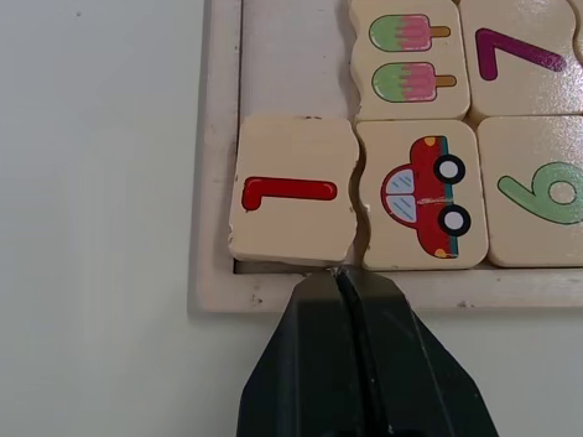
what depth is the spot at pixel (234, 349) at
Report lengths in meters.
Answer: Maybe 0.103 meters.
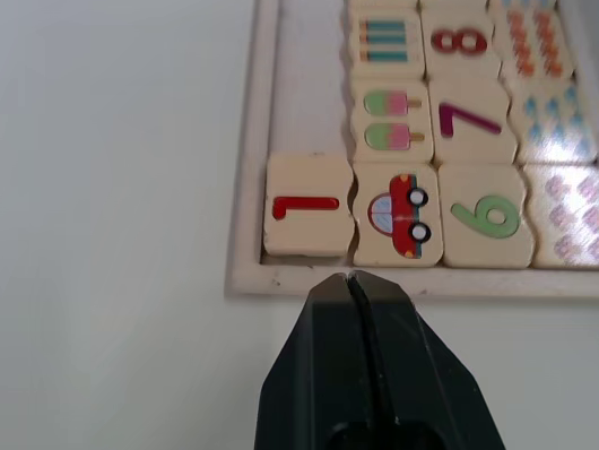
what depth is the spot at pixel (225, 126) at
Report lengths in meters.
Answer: Maybe 0.159 meters.
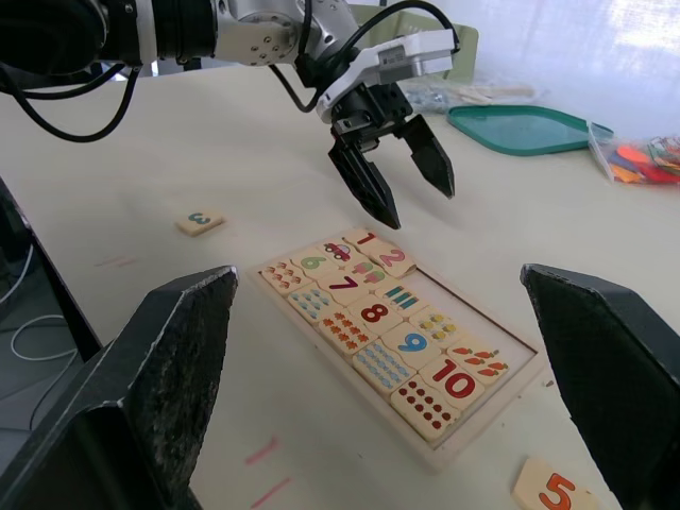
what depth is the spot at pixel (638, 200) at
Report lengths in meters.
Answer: Maybe 0.493 meters.
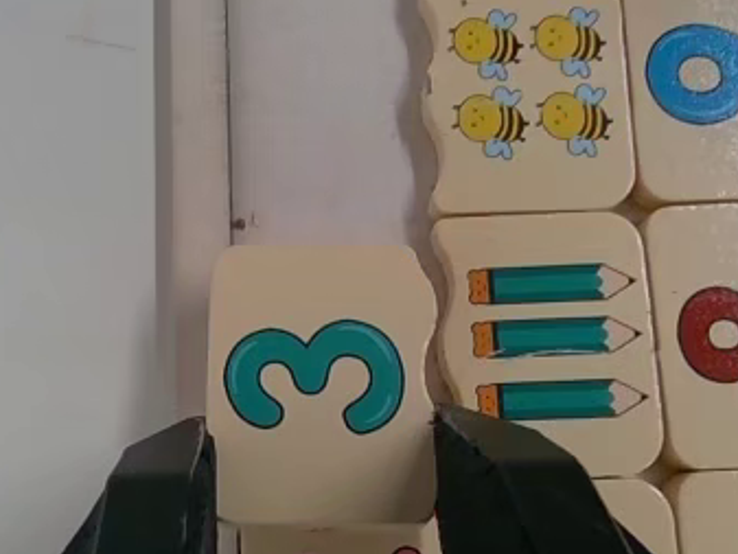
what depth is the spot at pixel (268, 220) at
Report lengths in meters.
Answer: Maybe 0.121 meters.
